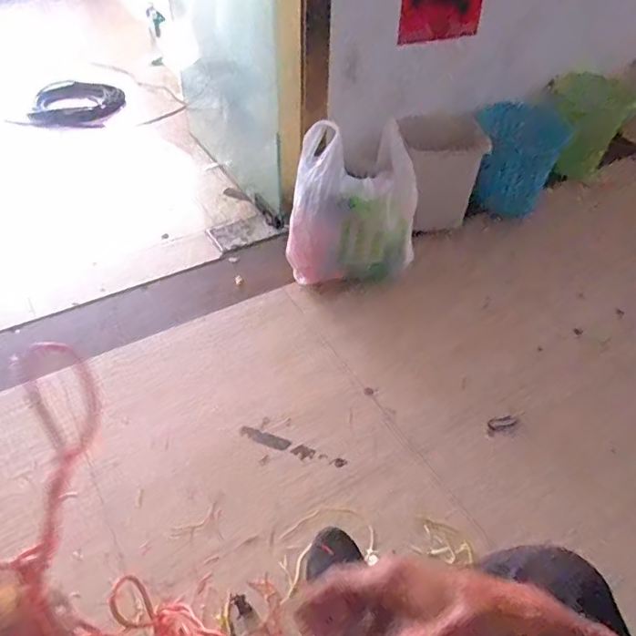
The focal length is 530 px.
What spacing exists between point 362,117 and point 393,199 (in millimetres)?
241

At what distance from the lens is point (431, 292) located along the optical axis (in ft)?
4.848

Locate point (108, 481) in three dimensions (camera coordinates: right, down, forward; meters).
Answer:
(-0.402, 0.314, 1.024)

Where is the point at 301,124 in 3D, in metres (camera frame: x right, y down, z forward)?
(-0.045, -0.520, 1.430)

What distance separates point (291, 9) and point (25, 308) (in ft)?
3.220

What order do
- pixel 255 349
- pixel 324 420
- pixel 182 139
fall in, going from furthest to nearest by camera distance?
pixel 182 139 > pixel 255 349 > pixel 324 420

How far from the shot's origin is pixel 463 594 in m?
0.341

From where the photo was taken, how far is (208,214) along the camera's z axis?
5.497ft

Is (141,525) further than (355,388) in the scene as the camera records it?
No

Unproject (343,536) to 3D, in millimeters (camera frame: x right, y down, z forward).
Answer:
(43, 373, 911)

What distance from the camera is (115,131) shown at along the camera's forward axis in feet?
7.306

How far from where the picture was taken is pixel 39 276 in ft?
4.820

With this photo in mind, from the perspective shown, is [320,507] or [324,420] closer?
[320,507]

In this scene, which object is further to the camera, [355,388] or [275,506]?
[355,388]

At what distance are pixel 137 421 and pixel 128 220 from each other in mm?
815

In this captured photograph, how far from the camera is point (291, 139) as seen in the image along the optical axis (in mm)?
1462

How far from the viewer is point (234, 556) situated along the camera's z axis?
94.2 centimetres

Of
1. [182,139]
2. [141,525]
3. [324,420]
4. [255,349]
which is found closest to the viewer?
[141,525]

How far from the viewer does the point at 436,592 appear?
1.120 feet

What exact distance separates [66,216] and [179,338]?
816mm

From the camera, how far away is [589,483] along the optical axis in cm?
128.8

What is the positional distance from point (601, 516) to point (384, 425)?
0.620m

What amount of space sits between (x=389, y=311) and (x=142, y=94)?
1.650 m
